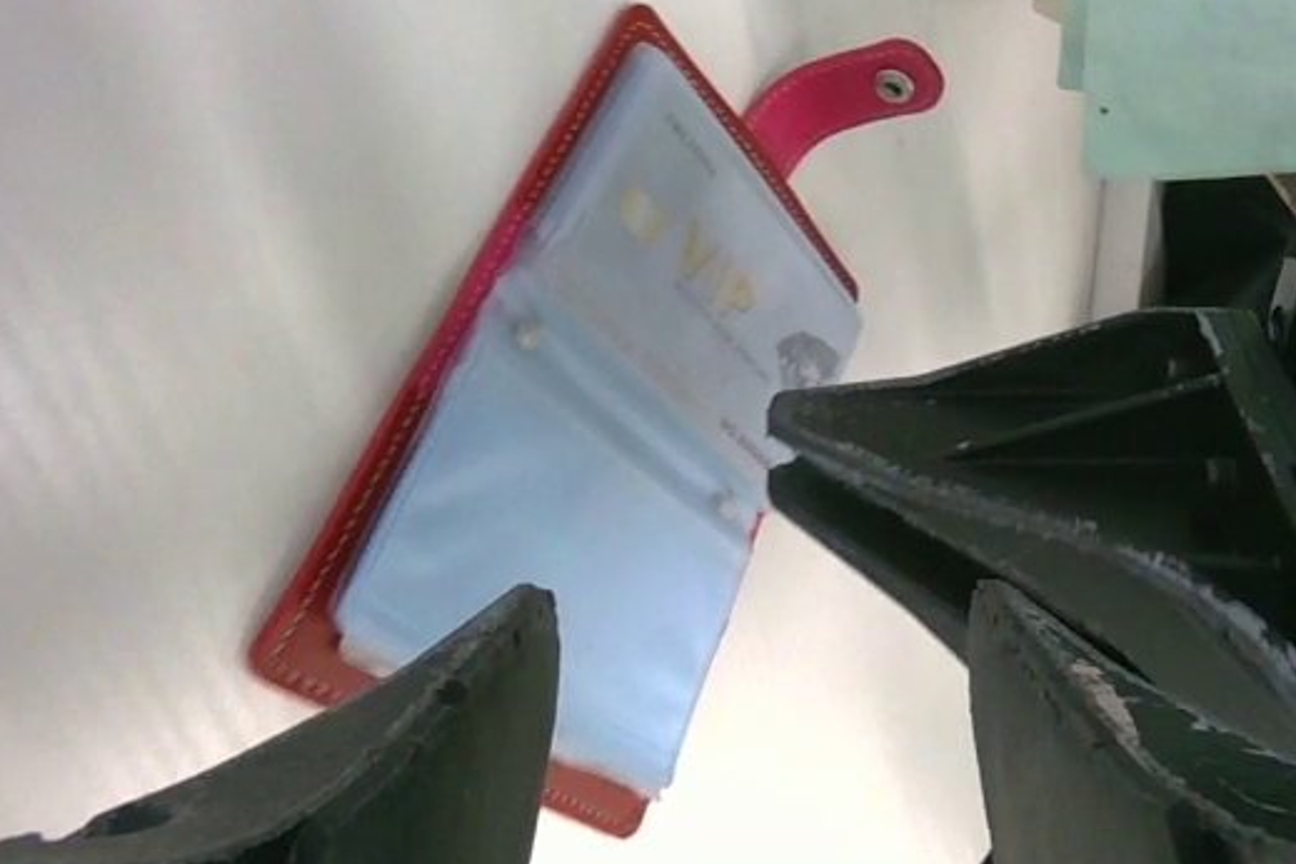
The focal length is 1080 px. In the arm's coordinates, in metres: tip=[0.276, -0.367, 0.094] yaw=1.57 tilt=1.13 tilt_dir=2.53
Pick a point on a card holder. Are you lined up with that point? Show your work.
Card holder: pixel (518, 305)
Where the gripper would land, going straight down: (440, 566)
Error right in the picture ≈ 0.018 m
Error up in the picture ≈ 0.049 m
Picture right, in the arm's axes = (cos(yaw), sin(yaw)) = (cos(1.57), sin(1.57)) = (0.001, 1.000)
Picture up, in the arm's axes = (-sin(yaw), cos(yaw)) = (-1.000, 0.001)
Move = error right · picture right + error up · picture up = 0.018 · (0.001, 1.000) + 0.049 · (-1.000, 0.001) = (-0.049, 0.018) m
Target = tip + move = (0.276, -0.367) + (-0.049, 0.018) = (0.227, -0.349) m
Distance to move = √((-0.049)² + 0.018²) = 0.052 m
Lined up (within 0.02 m)? 0.052 ≥ 0.02, so no
